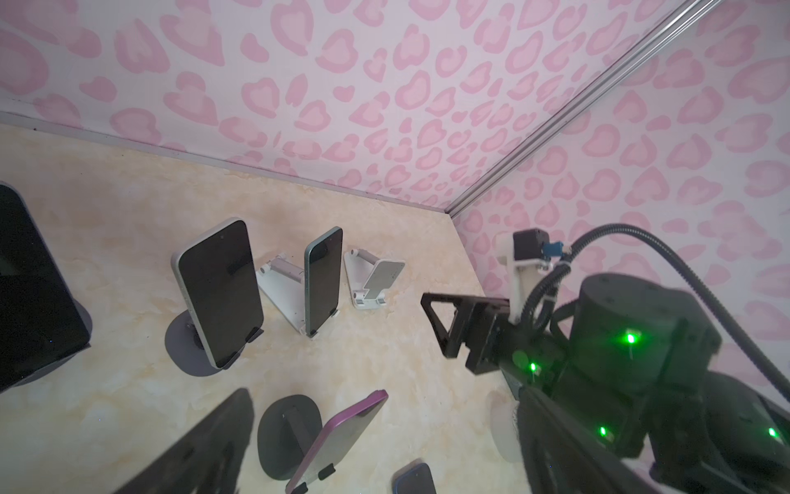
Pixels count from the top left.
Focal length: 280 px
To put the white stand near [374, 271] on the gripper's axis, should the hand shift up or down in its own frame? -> To aim directly at the white stand near [374, 271], the end effector must shift, in its own frame, down.
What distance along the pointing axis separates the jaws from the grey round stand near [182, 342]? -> Along the gripper's pointing direction, the grey round stand near [182, 342] lies ahead of the fingertips by 182 mm.
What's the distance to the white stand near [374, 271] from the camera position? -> Seen from the camera, the white stand near [374, 271] lies at a depth of 465 mm.
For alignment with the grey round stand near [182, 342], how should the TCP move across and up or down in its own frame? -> The alignment correction needed for the grey round stand near [182, 342] in gripper coordinates is 241 mm left and 155 mm down.
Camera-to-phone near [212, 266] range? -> As far as I can tell, the phone near [212, 266] is 245 mm from the camera.
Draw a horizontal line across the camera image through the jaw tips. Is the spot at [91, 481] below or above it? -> The spot at [91, 481] appears below the jaw tips in the camera image.
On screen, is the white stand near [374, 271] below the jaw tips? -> No.
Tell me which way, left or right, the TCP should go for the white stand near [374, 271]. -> Compared with the jaws, the white stand near [374, 271] is off to the left.
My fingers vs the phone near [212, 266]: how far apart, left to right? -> The TCP must translate sideways to align with the phone near [212, 266], by 154 mm left.
